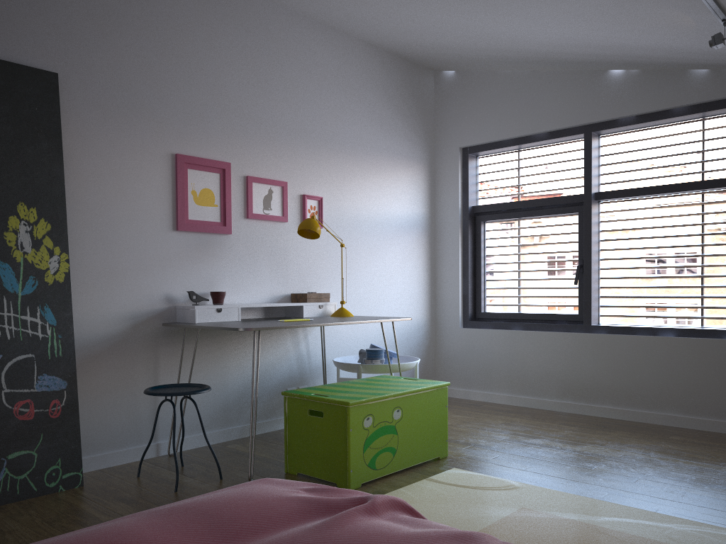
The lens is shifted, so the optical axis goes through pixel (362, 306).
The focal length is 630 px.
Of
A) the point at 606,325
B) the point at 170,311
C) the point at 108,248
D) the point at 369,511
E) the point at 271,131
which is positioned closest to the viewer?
the point at 369,511

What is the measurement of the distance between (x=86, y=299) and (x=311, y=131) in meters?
1.97

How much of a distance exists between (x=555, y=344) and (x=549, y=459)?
151 centimetres

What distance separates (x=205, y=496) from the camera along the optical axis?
1.48 m

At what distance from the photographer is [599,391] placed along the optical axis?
4541 millimetres

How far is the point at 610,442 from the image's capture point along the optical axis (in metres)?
3.78

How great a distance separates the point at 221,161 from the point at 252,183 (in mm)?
266

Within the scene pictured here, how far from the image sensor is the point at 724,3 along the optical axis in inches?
114

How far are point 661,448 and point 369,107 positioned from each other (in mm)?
3131

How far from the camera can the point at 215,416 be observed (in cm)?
384

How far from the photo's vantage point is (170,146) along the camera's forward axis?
3.59 m

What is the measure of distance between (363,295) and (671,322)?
2.20 metres

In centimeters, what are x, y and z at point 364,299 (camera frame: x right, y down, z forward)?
(1, -6, 482)

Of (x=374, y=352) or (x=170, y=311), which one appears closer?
(x=170, y=311)

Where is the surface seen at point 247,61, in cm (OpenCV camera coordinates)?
(-73, -155, 397)

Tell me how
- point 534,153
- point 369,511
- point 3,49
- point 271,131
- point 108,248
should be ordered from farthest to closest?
point 534,153, point 271,131, point 108,248, point 3,49, point 369,511

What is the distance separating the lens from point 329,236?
4532 millimetres

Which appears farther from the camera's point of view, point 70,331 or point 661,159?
point 661,159

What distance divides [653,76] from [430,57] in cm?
164

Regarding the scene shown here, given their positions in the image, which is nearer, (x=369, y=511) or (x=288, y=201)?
(x=369, y=511)

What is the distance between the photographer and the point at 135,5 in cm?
342

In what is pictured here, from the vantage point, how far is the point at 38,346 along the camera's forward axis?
9.57ft

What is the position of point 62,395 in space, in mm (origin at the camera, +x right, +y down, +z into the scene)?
(-1426, 423, 2975)
